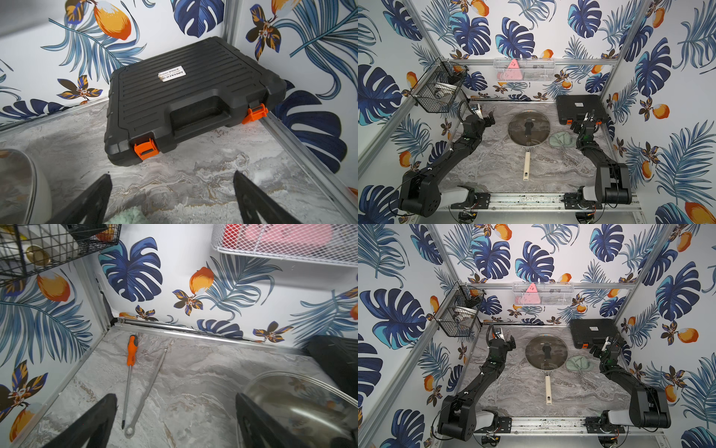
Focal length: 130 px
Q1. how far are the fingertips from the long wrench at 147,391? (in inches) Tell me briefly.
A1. Approximately 10.5 inches.

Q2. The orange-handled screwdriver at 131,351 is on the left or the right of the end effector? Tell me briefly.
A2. Easy: left.

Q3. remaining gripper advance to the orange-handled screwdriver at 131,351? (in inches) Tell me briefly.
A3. Around 10.4 inches forward.

